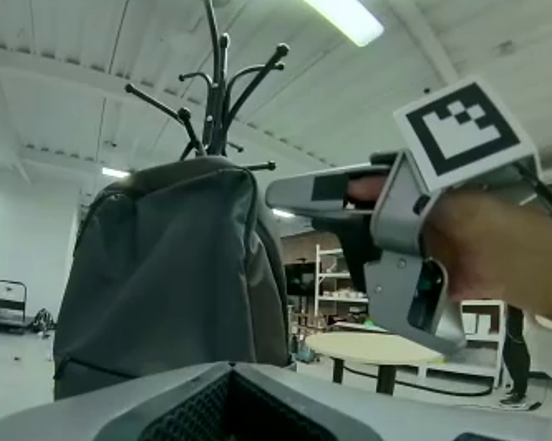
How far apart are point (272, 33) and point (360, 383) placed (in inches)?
138.10

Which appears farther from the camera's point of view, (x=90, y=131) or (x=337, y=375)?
(x=90, y=131)

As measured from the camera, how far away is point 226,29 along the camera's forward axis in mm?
1584

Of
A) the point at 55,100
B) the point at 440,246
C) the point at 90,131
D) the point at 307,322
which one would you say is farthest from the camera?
the point at 307,322

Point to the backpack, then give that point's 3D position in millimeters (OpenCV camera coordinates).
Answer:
(171,269), at (-107, 50, 240)

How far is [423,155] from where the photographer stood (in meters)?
0.140

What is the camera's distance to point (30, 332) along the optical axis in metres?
2.441

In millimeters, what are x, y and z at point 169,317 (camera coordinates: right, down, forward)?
(-103, 96, 219)

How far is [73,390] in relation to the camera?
18.7cm

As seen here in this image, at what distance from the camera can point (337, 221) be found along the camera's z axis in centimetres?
19.5

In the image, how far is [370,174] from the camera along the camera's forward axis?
0.171 metres

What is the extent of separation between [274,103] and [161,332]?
2.530m

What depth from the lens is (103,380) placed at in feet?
0.625

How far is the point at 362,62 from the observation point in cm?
188.0

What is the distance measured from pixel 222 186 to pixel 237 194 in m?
0.022

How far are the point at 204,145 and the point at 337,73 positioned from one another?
79.83 inches

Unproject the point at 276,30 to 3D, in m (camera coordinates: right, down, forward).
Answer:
(0.051, -1.376, 1.624)

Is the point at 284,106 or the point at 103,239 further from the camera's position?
the point at 284,106
